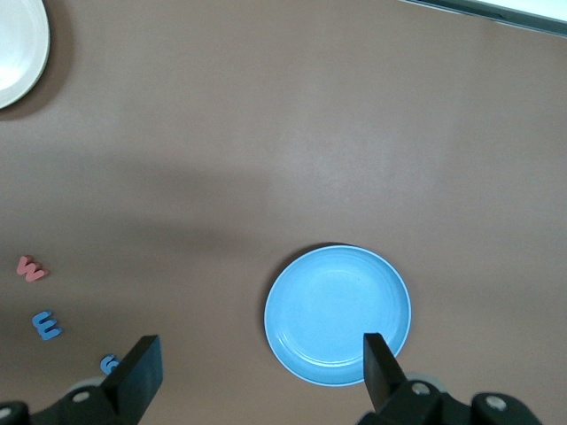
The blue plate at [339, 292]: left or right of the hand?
Right, no doubt.

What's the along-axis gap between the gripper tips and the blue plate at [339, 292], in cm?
About 30 centimeters, forward only.

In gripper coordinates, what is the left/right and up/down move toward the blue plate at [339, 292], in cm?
Go 9 centimeters right and 8 centimeters down.

